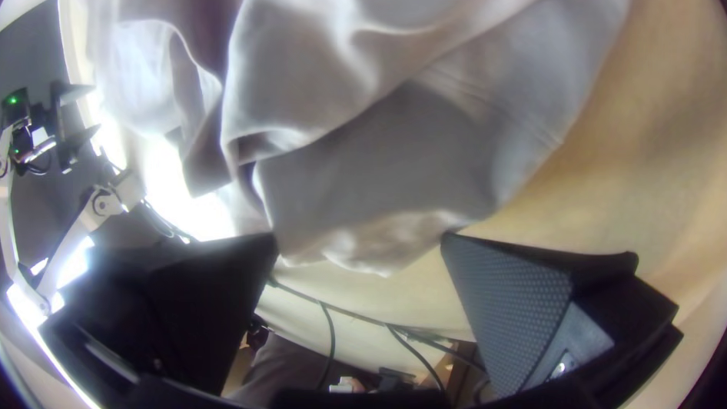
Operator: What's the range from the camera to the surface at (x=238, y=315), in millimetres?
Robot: 76 millimetres from the camera.
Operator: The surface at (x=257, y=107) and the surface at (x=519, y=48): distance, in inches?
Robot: Roughly 3.8 inches.
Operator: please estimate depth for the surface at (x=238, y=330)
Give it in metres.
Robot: The surface at (x=238, y=330) sits about 0.075 metres away.
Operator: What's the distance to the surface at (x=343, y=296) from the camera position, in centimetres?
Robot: Approximately 26.6 centimetres.
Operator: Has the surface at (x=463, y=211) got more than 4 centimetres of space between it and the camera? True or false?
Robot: True.
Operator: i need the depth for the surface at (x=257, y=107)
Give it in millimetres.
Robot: That's 70 millimetres.
